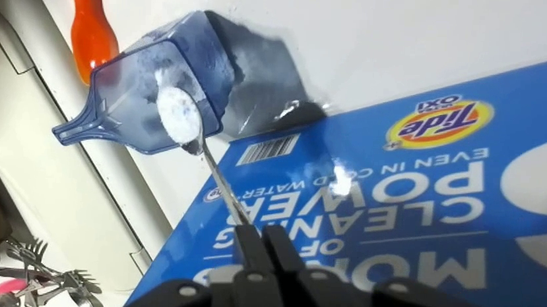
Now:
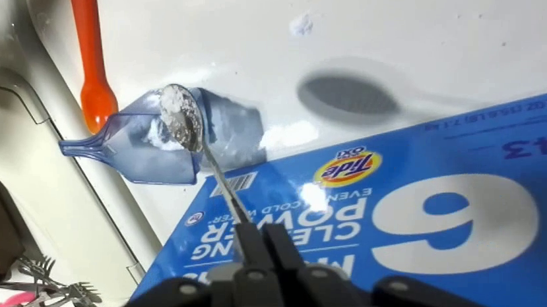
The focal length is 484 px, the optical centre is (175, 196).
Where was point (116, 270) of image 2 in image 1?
[117, 257]
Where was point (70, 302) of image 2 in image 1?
[66, 291]
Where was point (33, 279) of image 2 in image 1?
[24, 265]
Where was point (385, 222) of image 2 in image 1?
[523, 196]
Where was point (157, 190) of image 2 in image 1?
[167, 159]
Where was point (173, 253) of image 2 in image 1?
[187, 240]
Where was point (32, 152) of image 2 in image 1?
[14, 109]
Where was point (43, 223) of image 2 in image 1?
[31, 200]
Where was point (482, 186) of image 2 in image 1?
out of view
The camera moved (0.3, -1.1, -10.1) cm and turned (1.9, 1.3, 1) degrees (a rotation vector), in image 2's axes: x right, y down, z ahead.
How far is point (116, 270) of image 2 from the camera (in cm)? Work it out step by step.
In image 1: (117, 257)
Lens distortion: small
With the camera's turn undone = (117, 257) rotated by (-1.9, -1.3, -1) degrees = (107, 275)
Disparity in x = 107 - 116 = -9 px, too small to triangulate
Depth: about 60.7 cm
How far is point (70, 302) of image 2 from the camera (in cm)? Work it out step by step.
In image 1: (66, 291)
Lens distortion: small
With the camera's turn undone = (66, 291) rotated by (-1.9, -1.3, -1) degrees = (55, 310)
Disparity in x = 55 - 70 = -15 px
Pixels from centre = 55 - 175 = -120 px
Depth = (focal length * move right - pixels from centre * move ahead) / disparity = (484 * 0.3 - (-120) * (-10.1)) / (-15) = (145.2 - 1212) / (-15) = -1066.8 / (-15) = 71.1 cm
